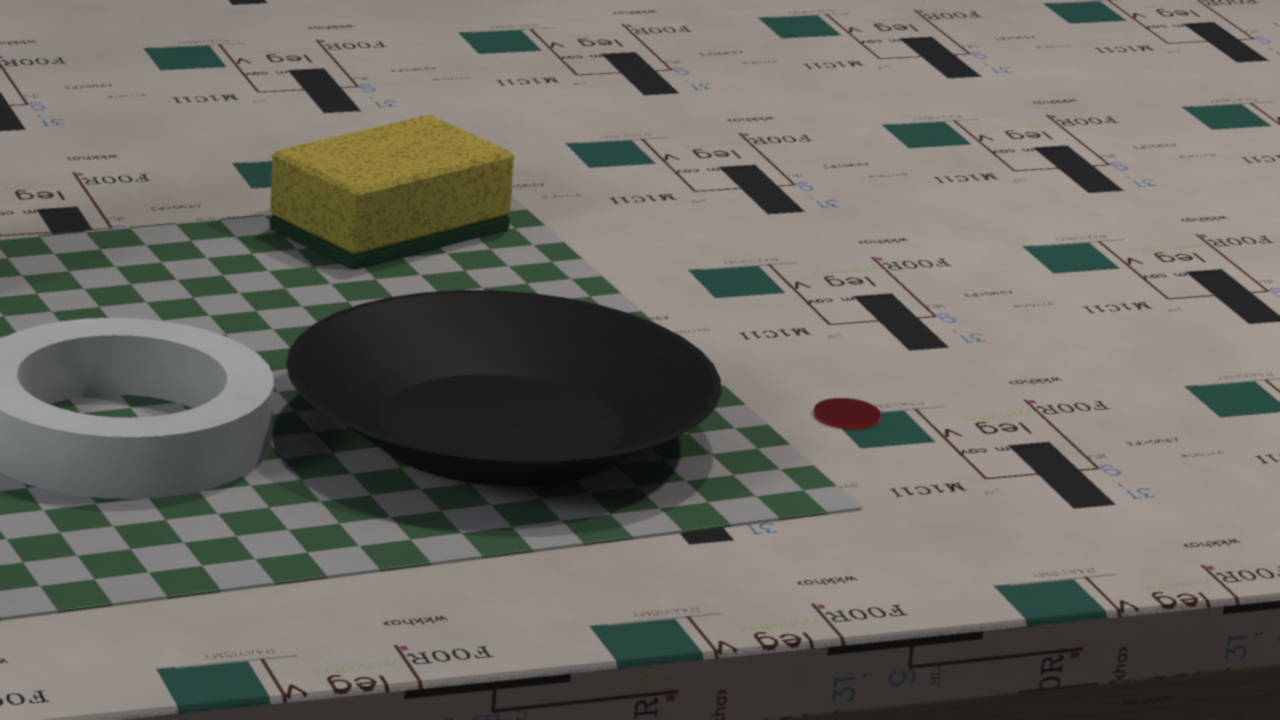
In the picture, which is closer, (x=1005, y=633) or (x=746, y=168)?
(x=1005, y=633)

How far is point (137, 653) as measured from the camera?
1.47 metres

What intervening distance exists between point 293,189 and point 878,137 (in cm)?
30.6

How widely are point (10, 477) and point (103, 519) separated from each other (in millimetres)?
47

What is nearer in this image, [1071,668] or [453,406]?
[1071,668]

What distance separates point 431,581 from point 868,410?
0.23 m

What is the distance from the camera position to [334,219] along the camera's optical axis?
5.879 ft

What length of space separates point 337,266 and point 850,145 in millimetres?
286

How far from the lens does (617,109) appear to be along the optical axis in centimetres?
199.6

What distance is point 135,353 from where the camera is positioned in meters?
1.65

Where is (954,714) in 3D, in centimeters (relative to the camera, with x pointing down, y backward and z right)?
(23.3, -292.4, 20.7)

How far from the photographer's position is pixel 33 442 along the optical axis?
157.4 centimetres

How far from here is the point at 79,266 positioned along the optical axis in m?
1.77

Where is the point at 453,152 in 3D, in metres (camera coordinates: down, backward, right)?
(-0.085, -1.826, -0.076)

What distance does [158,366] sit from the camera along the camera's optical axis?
65.13 inches

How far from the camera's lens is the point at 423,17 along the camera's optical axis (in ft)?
6.88
